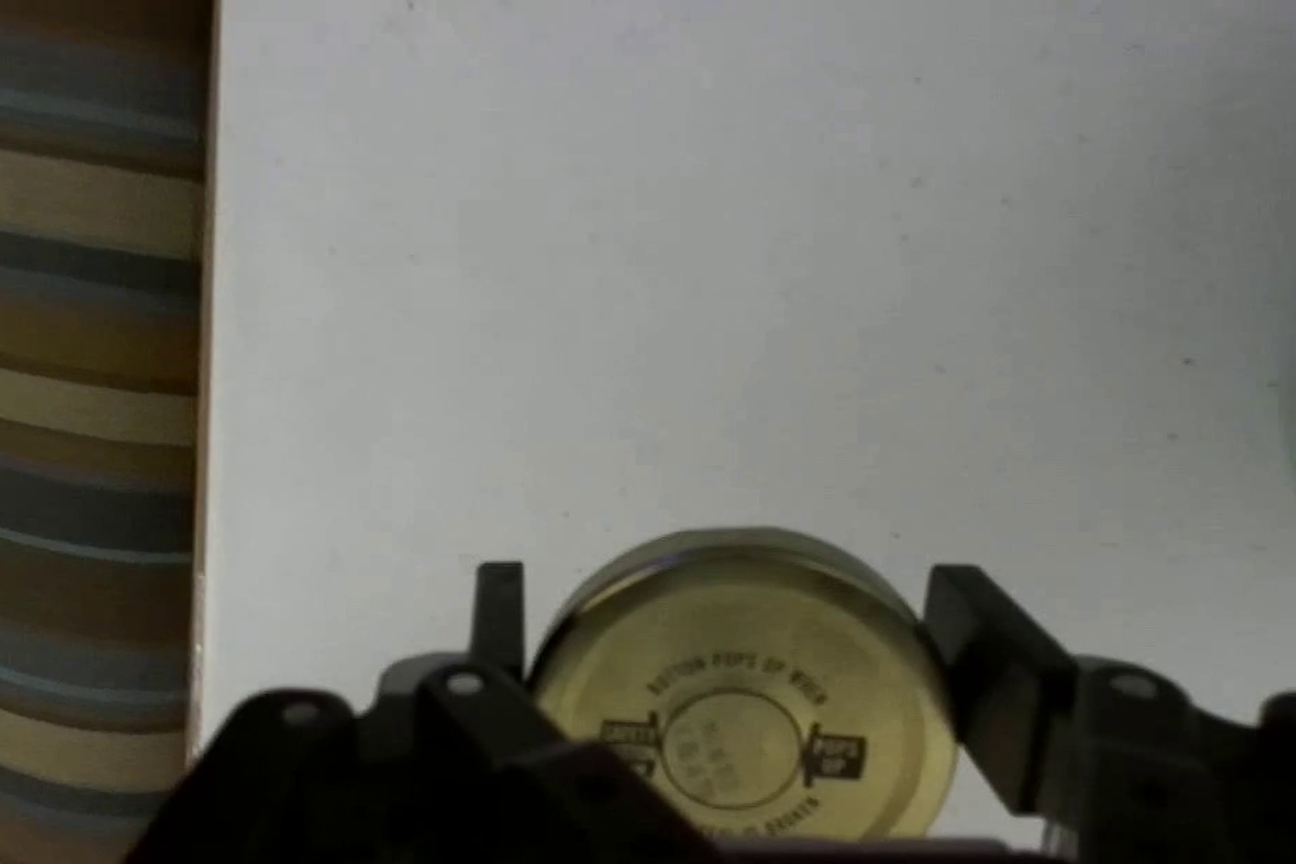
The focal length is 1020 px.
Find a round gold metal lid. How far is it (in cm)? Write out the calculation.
Pixel: (734, 659)
Endpoints: (600, 570), (939, 806)
Size in pixels = √((939 − 600)² + (806 − 570)²) = 413 px
Real size ≈ 6.2 cm
Depth = focal length × real size / size in pixels = 1020 × 6.2 / 413 = 15.3 cm
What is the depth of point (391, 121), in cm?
24.4
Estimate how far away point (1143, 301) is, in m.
0.218
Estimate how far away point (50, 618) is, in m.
0.380
